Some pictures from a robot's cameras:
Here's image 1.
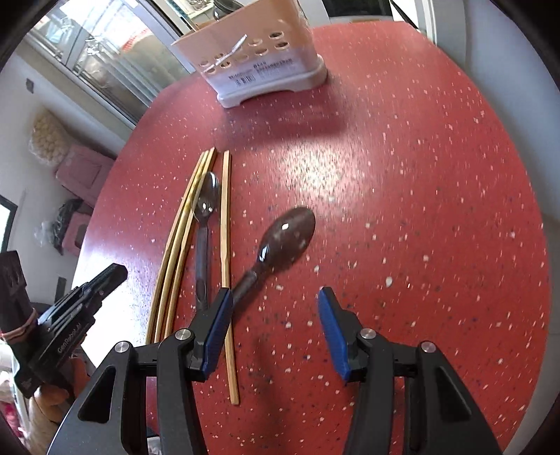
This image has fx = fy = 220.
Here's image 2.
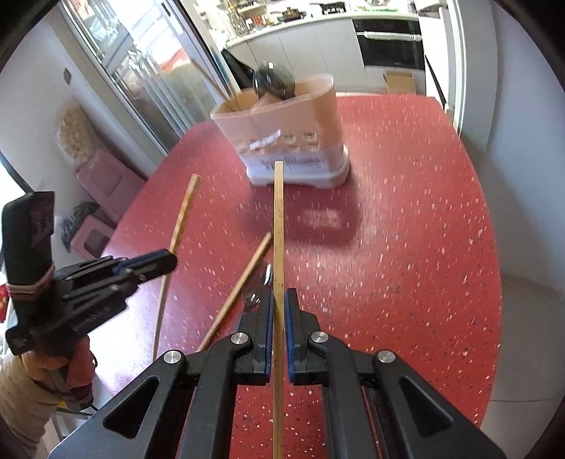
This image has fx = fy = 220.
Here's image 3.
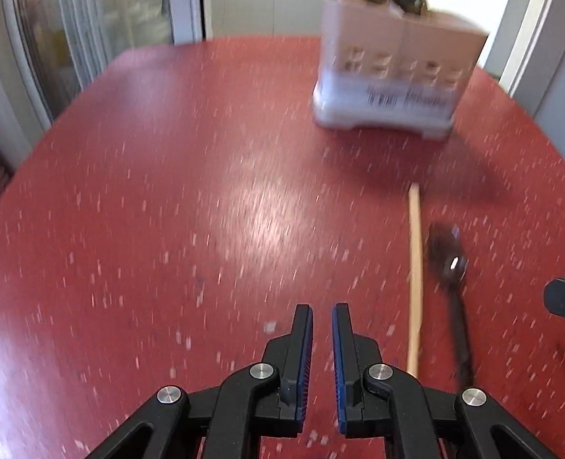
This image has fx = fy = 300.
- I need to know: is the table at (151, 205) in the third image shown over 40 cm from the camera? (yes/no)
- no
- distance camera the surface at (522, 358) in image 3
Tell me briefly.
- It's 13.8 cm away.
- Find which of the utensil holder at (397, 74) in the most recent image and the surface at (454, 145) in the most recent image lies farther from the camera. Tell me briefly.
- The surface at (454, 145) in the most recent image is more distant.
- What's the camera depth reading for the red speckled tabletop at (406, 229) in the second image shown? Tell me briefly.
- Depth: 20.2 cm.
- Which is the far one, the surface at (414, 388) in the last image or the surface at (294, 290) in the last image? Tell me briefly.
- The surface at (294, 290) in the last image, I'd say.
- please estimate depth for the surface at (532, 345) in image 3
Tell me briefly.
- About 14.2 cm from the camera.
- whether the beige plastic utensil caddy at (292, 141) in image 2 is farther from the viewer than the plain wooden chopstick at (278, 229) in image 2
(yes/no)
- yes
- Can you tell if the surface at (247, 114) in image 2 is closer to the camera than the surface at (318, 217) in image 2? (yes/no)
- yes
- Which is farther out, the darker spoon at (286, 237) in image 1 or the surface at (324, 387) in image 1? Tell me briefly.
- The darker spoon at (286, 237) in image 1, I'd say.
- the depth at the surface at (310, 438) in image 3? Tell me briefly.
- About 12.7 cm from the camera.
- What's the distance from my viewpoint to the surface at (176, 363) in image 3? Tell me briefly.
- Maybe 15.3 cm.
